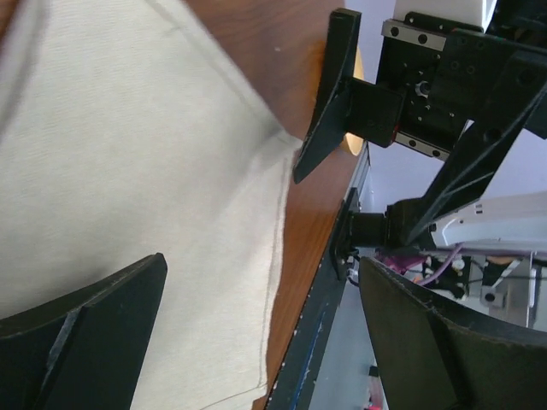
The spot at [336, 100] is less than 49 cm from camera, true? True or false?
True
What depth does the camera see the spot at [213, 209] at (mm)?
Approx. 234 mm
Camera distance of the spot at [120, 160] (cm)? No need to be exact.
Approx. 17 cm
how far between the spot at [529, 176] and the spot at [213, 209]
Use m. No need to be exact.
Approx. 0.75 m
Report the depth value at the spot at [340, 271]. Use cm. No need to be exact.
Approx. 55 cm
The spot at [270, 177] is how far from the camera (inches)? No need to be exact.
Approx. 12 in
